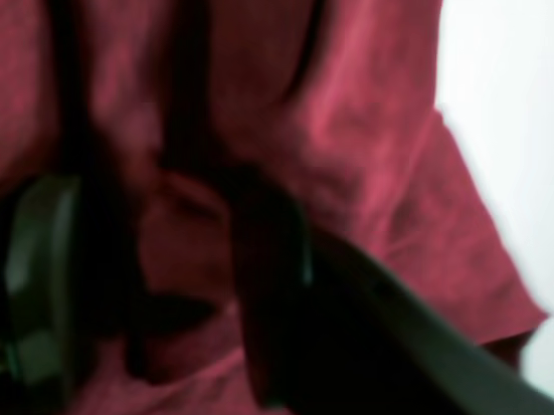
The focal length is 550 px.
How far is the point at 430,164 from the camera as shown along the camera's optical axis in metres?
0.144

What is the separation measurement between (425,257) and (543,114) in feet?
0.240

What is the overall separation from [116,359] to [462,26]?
12.8 cm

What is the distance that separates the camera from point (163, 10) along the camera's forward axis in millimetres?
102

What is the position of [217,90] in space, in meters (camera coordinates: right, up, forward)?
(-0.012, 0.023, 0.107)

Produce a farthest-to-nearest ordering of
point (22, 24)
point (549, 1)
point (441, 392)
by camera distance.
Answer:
point (549, 1) > point (22, 24) > point (441, 392)

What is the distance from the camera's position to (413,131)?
0.136 metres

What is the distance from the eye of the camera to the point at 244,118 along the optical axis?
0.109 metres

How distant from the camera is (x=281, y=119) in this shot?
11.0 cm

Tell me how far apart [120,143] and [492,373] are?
0.069 metres

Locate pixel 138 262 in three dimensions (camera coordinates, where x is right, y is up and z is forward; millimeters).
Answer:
(-27, -11, 104)

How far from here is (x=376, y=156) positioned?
126 mm

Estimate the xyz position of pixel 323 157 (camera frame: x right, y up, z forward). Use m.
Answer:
(0.008, 0.010, 0.116)

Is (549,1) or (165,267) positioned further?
(549,1)

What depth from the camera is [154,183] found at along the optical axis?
0.340ft

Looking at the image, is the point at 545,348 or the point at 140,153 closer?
the point at 140,153

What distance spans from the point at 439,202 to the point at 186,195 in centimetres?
7.0

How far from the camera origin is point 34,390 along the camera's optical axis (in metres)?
0.081

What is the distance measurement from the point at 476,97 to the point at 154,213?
0.111 m

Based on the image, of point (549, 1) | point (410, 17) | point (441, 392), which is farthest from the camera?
point (549, 1)

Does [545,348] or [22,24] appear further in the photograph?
[545,348]

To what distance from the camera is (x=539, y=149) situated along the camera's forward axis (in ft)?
0.631
